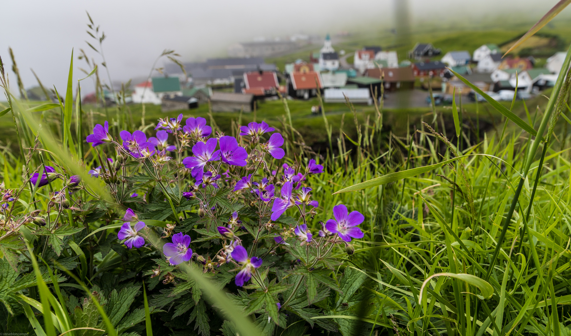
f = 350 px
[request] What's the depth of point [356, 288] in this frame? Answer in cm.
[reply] 58.7
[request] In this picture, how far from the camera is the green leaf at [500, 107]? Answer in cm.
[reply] 44.4
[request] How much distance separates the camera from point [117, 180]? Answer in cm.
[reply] 59.4
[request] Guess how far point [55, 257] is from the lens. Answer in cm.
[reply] 57.8
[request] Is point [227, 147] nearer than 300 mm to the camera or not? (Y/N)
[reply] N
